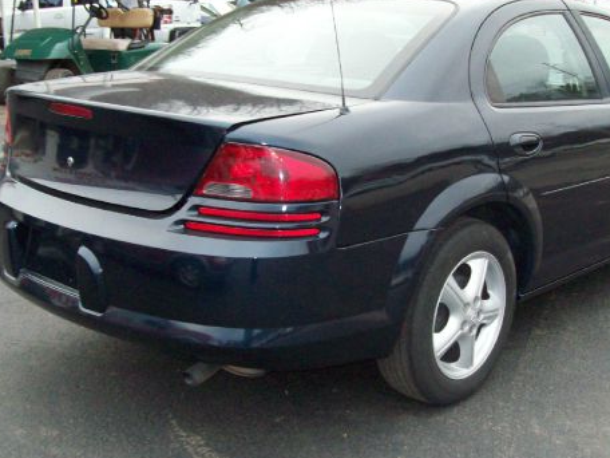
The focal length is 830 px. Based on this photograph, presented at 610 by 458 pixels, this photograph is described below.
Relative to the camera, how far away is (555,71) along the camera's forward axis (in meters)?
3.74

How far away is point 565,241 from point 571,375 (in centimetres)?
59

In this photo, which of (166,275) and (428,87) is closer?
(166,275)

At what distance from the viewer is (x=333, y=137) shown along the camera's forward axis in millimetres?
2681

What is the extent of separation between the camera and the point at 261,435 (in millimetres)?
3049

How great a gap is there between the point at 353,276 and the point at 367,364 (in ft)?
3.35

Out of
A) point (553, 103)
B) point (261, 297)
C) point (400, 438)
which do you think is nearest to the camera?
point (261, 297)

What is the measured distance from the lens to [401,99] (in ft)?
9.86

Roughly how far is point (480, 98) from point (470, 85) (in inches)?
2.7

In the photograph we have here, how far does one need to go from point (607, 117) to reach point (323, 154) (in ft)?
6.03

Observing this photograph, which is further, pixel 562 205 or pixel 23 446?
pixel 562 205

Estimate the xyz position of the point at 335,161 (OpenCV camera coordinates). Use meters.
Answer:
(0.10, -0.21, 2.63)

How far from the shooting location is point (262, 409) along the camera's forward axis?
10.7 feet

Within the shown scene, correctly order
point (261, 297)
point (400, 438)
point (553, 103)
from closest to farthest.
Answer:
1. point (261, 297)
2. point (400, 438)
3. point (553, 103)

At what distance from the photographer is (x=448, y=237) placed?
3024 mm

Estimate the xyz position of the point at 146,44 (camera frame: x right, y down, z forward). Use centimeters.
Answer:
(-227, -263, 1203)

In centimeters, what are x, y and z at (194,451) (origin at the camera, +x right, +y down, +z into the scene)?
(-39, 79, 294)

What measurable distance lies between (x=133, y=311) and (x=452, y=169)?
1231mm

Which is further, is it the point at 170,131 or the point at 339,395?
the point at 339,395

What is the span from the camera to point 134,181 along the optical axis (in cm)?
277

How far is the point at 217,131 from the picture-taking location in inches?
104

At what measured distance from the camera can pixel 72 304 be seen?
9.39 feet

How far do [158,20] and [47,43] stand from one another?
2295 millimetres
